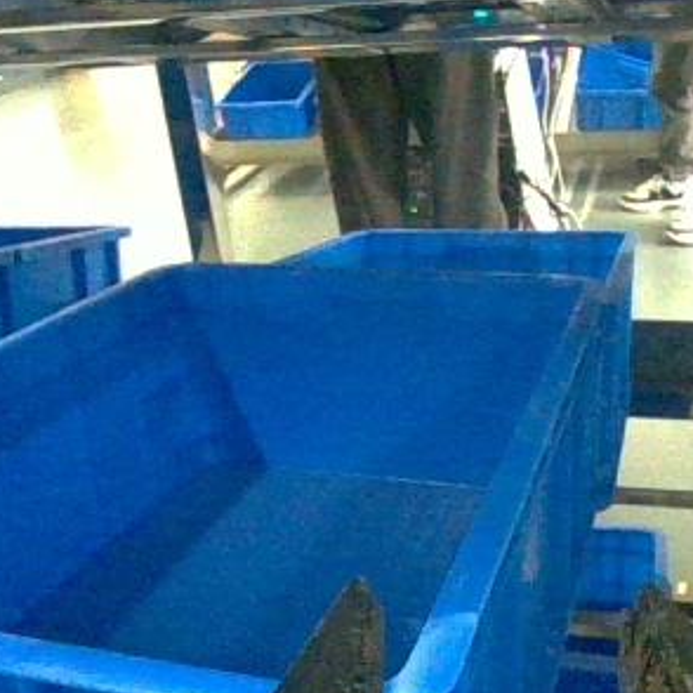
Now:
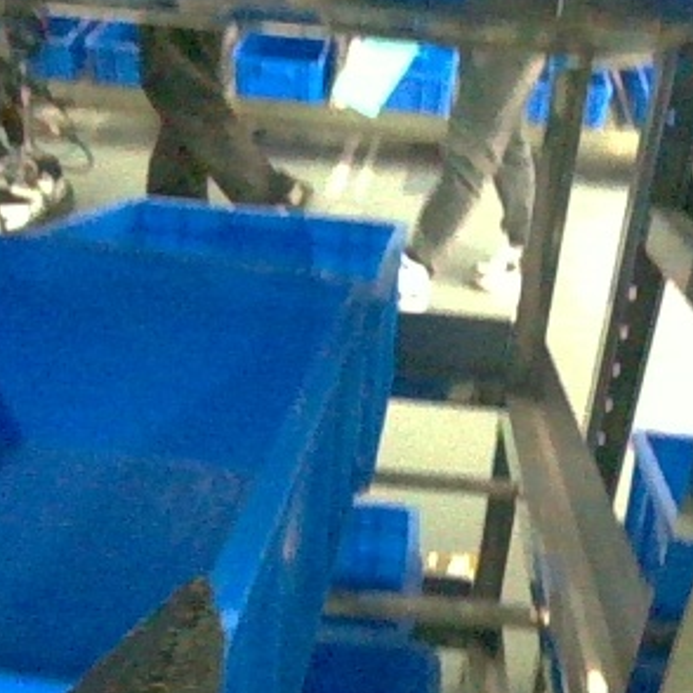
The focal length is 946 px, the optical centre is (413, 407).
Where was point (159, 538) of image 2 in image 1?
[397, 555]
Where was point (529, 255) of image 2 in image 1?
out of view
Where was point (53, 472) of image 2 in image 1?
[294, 492]
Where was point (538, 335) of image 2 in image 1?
out of view
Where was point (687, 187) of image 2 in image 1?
out of view
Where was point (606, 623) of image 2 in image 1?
out of view
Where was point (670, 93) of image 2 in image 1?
out of view
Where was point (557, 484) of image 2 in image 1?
out of view
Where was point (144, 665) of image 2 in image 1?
on the gripper
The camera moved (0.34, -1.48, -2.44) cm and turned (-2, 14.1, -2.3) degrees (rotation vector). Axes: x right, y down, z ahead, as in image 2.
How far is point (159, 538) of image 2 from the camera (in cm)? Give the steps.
Match in image 1: (397, 555)
Lens distortion: small
With the camera's turn undone = (397, 555) rotated by (2, -14.1, 2.3) degrees = (153, 520)
Shift in y = 520 - 538 = -18 px
Pixels from centre = 520 - 407 = 113 px
Depth = (focal length * move down - pixels from centre * move ahead) / shift = (946 * (-1.48) - 113 * (-2.44)) / (-18) = (-1400.08 - (-275.72)) / (-18) = -1124.36 / (-18) = 62.5 cm
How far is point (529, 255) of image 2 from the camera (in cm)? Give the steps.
Match in image 1: out of view, so can't triangulate
Depth by eye ~ 101.5 cm
